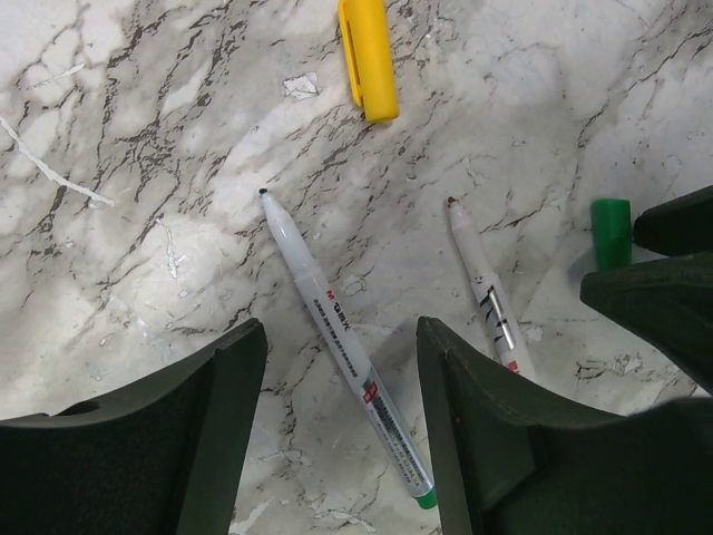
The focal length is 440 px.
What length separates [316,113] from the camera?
0.473ft

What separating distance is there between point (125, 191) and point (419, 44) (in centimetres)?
10.8

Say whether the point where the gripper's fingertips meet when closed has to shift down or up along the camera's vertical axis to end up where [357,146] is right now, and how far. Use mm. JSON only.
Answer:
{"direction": "up", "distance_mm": 61}

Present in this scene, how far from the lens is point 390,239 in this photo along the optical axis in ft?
0.505

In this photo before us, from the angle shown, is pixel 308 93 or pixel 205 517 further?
pixel 308 93

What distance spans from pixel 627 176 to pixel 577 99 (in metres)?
0.035

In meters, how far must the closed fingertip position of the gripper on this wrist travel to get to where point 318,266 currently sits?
0.022

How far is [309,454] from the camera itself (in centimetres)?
16.2

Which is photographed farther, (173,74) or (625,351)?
(625,351)

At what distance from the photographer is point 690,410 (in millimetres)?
33

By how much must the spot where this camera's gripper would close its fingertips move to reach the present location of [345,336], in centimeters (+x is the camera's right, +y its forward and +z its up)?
(0.2, 0.6, -0.4)

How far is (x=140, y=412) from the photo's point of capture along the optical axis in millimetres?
69

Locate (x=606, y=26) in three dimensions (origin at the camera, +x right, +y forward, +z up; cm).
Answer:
(8.7, 15.3, 8.8)

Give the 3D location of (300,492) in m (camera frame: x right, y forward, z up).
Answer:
(-0.023, 0.164, -0.083)

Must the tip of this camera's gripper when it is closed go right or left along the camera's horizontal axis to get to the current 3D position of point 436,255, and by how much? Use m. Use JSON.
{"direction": "right", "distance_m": 0.034}

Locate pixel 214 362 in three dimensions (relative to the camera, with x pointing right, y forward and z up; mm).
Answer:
(-34, 100, -21)

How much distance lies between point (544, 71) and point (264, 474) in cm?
17.7

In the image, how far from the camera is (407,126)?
0.489ft

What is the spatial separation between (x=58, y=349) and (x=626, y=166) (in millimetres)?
212

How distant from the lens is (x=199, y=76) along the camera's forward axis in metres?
0.138

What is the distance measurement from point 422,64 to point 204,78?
0.235 feet

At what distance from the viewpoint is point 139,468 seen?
64mm

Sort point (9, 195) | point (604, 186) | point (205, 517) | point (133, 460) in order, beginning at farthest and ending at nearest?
point (604, 186)
point (9, 195)
point (205, 517)
point (133, 460)

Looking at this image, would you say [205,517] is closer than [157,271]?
Yes

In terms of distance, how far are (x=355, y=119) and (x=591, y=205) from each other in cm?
9.3

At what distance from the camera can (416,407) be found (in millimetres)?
165

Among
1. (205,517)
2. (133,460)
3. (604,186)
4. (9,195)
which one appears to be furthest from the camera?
(604,186)
